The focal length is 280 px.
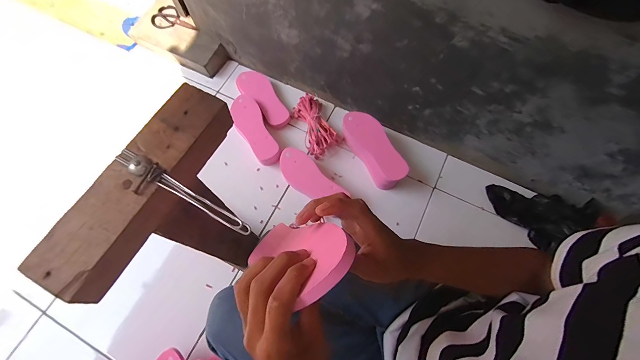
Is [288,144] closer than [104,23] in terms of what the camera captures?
Yes

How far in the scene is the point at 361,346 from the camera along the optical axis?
474 mm

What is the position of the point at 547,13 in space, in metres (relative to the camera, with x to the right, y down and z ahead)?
(0.369, -0.270, 0.454)

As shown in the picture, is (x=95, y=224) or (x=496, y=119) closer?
(x=95, y=224)

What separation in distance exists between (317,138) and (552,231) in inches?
25.91

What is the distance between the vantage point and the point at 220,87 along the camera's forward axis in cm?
96.9

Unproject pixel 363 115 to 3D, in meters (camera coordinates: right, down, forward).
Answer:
(0.126, -0.188, 0.814)

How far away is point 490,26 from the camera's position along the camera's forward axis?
1.684ft

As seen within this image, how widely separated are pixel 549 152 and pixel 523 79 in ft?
0.744

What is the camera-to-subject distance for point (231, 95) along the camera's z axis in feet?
3.159

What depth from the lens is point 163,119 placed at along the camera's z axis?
0.276 meters

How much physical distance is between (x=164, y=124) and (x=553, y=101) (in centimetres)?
70.8

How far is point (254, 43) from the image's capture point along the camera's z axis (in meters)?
0.877

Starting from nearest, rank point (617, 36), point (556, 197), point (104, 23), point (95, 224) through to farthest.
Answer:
point (95, 224)
point (617, 36)
point (556, 197)
point (104, 23)

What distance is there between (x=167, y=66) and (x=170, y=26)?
0.139 m

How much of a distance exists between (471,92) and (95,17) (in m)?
1.551

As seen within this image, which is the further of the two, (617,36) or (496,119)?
(496,119)

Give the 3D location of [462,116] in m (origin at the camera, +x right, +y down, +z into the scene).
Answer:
(0.368, -0.163, 0.722)

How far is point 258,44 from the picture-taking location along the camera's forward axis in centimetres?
87.2

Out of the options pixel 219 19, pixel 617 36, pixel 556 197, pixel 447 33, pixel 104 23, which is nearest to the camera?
pixel 617 36

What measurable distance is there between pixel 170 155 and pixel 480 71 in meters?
0.630

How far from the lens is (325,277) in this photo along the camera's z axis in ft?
0.700

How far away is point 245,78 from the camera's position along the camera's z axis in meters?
0.955
